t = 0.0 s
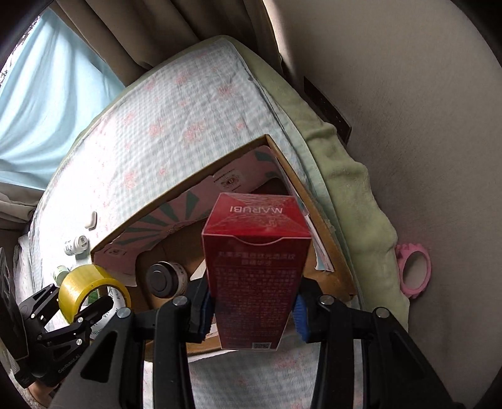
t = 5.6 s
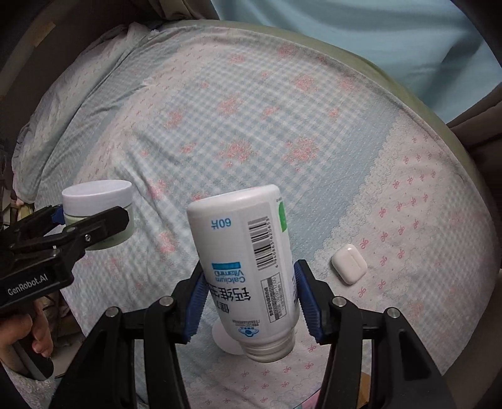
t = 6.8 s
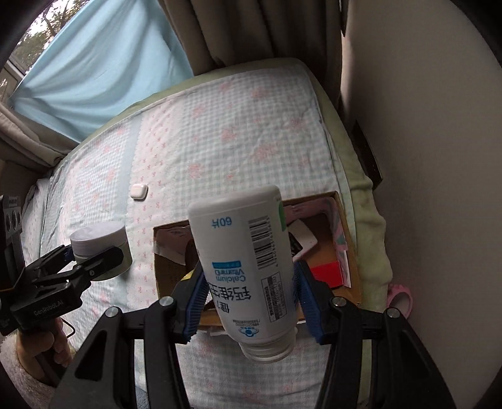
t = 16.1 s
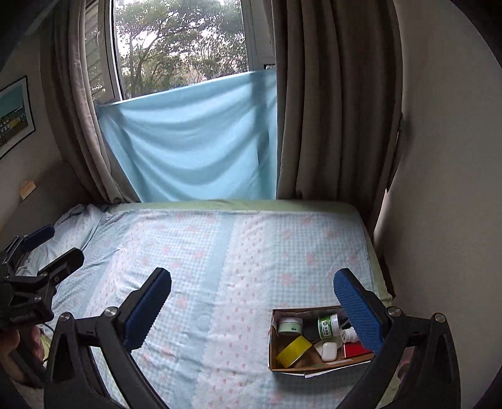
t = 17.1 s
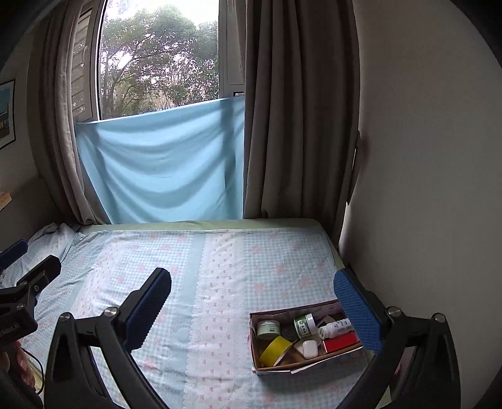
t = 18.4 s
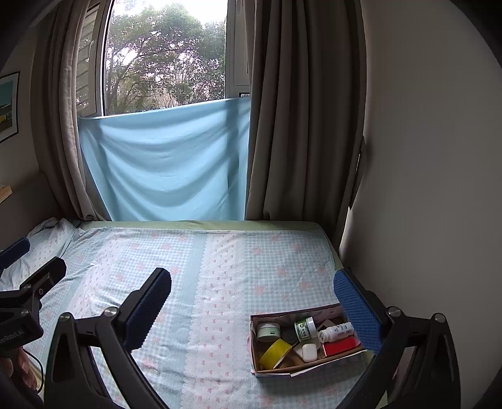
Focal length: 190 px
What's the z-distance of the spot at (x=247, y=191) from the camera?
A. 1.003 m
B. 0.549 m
A
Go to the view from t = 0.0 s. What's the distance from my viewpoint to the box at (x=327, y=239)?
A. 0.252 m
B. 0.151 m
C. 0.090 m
B
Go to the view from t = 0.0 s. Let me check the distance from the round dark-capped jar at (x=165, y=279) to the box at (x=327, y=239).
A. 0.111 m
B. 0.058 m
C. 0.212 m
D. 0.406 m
C
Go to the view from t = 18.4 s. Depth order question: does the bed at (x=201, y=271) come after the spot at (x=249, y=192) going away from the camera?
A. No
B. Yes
A
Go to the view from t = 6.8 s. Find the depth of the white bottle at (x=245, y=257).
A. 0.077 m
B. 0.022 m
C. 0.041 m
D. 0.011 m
A
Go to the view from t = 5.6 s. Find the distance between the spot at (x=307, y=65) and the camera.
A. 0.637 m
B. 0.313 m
B
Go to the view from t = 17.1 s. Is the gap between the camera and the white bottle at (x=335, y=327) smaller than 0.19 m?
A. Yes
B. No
B
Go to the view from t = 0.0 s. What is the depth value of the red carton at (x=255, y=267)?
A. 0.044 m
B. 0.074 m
B
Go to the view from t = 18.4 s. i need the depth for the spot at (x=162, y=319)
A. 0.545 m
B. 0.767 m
A
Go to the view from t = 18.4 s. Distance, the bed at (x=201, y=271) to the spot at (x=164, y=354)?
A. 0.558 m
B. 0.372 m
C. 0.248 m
B
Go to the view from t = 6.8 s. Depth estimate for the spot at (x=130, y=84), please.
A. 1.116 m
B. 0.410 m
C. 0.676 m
C
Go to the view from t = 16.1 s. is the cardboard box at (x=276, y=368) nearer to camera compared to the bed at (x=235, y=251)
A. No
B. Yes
B
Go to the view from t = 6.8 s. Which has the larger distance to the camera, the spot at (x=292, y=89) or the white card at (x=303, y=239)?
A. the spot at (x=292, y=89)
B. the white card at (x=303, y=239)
A
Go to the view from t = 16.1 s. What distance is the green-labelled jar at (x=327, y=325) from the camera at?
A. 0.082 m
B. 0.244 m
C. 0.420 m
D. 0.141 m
C
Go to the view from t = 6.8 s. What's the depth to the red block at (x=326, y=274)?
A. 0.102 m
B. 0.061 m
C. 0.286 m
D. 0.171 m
C
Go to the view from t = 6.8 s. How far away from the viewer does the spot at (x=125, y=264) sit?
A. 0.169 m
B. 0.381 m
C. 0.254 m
A
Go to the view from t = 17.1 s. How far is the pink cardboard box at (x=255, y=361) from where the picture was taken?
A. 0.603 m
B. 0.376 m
B
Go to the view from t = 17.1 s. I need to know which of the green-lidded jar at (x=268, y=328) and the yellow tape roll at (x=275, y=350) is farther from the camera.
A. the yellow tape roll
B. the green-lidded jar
B
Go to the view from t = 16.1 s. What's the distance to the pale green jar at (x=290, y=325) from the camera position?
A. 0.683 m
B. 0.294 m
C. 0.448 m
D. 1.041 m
C
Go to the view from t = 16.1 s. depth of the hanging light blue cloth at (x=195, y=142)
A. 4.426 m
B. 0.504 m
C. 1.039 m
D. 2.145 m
C
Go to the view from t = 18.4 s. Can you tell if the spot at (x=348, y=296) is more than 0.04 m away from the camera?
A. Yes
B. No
A
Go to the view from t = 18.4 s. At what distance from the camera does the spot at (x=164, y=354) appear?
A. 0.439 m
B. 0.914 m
A
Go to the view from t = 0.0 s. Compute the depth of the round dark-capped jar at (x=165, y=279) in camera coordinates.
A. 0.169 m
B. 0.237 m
B
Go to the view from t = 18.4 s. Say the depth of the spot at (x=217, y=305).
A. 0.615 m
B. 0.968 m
A
